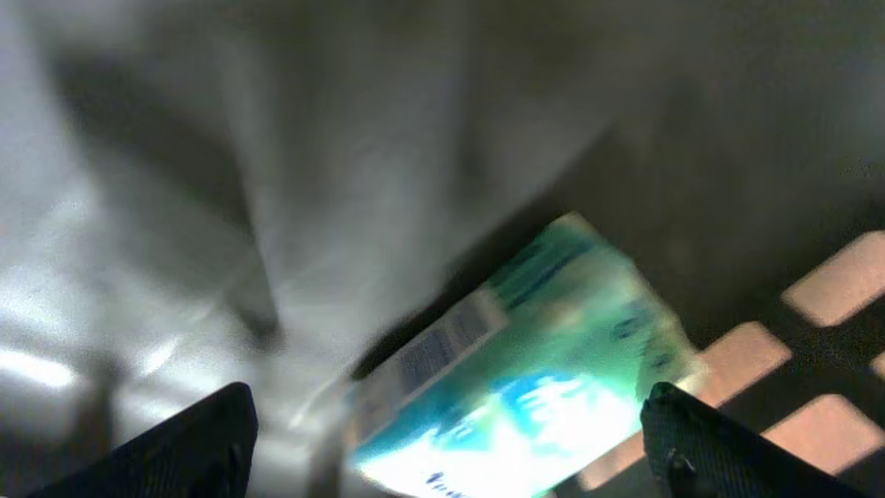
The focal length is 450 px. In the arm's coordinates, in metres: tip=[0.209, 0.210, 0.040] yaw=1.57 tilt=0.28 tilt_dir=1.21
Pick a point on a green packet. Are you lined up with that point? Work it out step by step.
Green packet: pixel (505, 399)
Going straight down, the gripper lands at: (441, 409)
Gap right in the image: about 0.012 m
Gap up in the image: about 0.004 m
Image right, in the arm's axes = (cos(yaw), sin(yaw)) = (cos(1.57), sin(1.57)) = (0.001, 1.000)
Image up, in the arm's axes = (-sin(yaw), cos(yaw)) = (-1.000, 0.001)
Move = gap right * image right + gap up * image up = 0.012 * (0.001, 1.000) + 0.004 * (-1.000, 0.001) = (-0.004, 0.012) m
New position = tip + move = (0.209, 0.210) + (-0.004, 0.012) = (0.205, 0.222) m
Length of the move = sqrt((-0.004)^2 + 0.012^2) = 0.013 m
Lined up (within 0.02 m)? 0.013 < 0.02, so yes
